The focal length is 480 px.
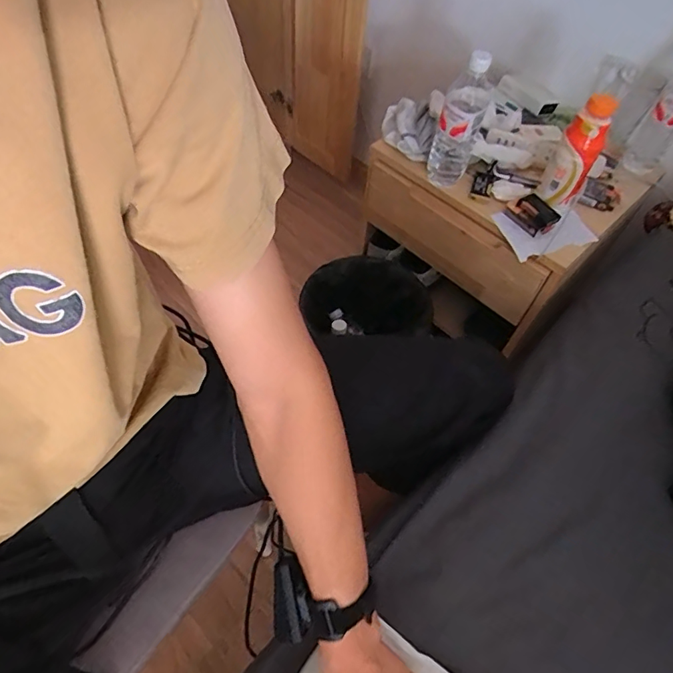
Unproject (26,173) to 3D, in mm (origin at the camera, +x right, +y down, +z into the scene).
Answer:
(-131, -68, 202)

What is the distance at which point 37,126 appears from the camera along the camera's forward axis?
196mm

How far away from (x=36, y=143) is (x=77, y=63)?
0.123ft

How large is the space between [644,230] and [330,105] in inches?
39.23

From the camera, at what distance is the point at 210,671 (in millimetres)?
820

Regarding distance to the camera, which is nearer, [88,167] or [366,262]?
[88,167]

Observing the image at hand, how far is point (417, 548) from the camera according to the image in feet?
1.83

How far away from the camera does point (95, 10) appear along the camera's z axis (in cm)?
19.3

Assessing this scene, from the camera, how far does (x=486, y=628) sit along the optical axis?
52.4 cm

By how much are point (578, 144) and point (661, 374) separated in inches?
15.07

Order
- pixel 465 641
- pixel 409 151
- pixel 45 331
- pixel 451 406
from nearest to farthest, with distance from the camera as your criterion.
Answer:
pixel 45 331, pixel 465 641, pixel 451 406, pixel 409 151

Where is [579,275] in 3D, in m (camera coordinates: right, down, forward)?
(0.409, -0.103, 0.810)

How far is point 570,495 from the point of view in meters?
0.63

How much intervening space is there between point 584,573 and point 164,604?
19.07 inches

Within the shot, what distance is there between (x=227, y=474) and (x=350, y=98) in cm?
128.6

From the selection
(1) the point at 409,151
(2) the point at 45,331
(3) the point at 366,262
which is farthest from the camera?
(3) the point at 366,262

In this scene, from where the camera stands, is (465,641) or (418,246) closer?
(465,641)

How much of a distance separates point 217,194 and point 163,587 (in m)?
0.45

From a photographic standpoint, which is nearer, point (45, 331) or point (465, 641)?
point (45, 331)

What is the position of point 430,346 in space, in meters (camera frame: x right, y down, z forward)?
(0.123, 0.013, 0.626)

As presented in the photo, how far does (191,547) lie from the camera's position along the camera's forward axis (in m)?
0.55

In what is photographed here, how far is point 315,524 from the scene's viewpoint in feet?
1.31

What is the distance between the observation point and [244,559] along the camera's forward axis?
0.92m
